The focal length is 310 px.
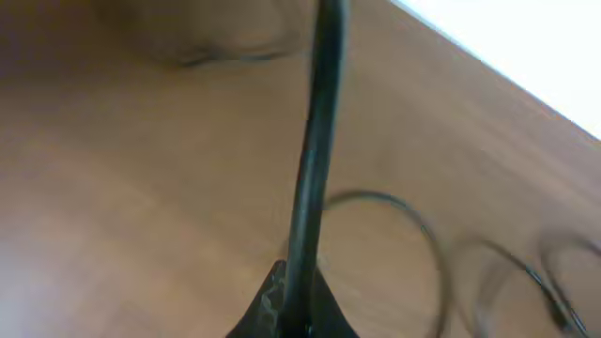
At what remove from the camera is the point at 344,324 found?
0.198 ft

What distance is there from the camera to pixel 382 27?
42.2cm

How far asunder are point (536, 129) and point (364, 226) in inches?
12.34

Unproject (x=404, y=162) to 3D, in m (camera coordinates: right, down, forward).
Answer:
(0.122, -0.008, 0.362)

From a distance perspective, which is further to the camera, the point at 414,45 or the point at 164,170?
the point at 414,45

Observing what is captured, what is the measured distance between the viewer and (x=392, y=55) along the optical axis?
410 millimetres

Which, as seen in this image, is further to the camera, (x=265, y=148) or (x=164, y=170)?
(x=265, y=148)

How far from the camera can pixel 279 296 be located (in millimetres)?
70

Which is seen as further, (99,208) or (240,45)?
(240,45)

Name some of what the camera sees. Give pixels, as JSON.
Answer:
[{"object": "thin black flexible cable", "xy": [315, 141]}]

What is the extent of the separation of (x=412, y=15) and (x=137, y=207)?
44.0cm

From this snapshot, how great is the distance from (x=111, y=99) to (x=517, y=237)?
48.3 centimetres

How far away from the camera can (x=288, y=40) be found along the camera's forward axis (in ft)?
1.24

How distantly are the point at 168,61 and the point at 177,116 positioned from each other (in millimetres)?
68

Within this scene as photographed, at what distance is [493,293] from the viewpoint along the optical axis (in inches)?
13.26

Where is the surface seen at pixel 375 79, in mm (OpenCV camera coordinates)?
(94, -116, 391)

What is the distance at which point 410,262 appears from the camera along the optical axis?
0.33 m

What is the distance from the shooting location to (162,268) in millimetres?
269
